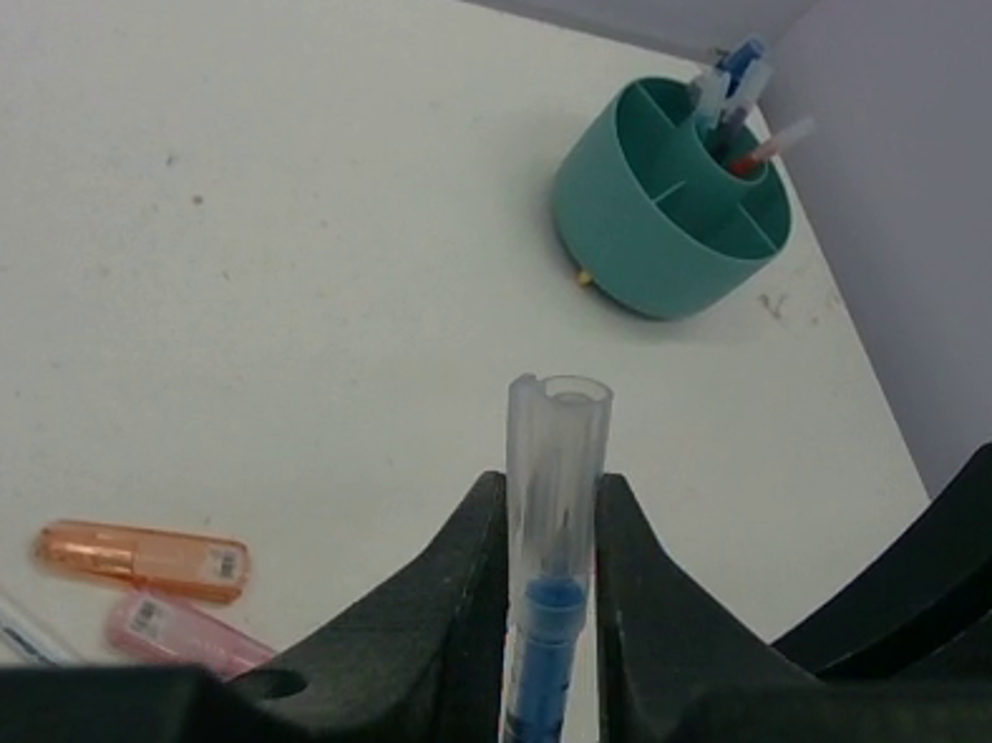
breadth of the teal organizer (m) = 0.136
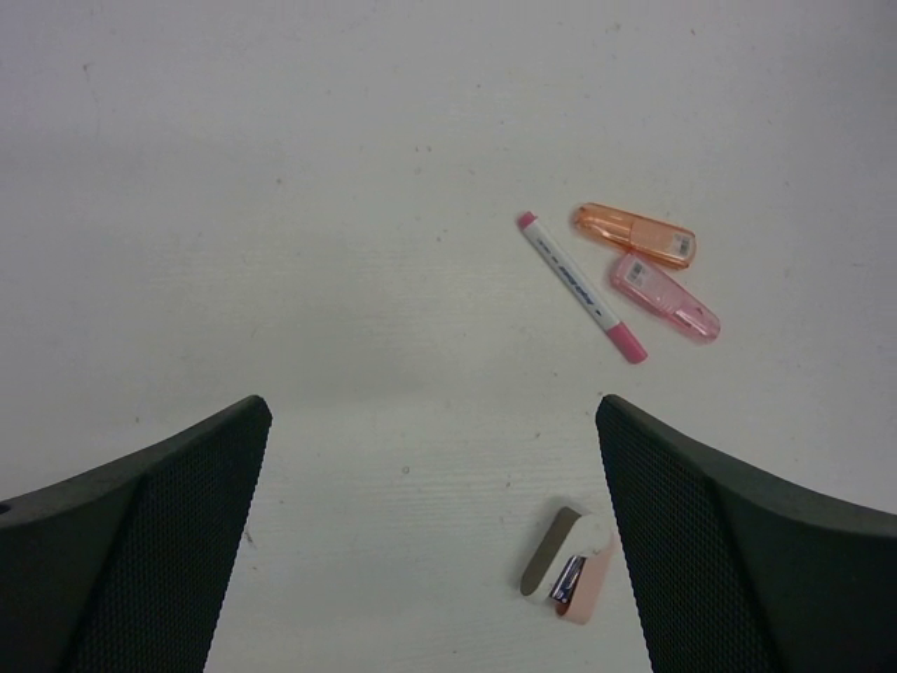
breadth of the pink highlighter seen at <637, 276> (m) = 0.025
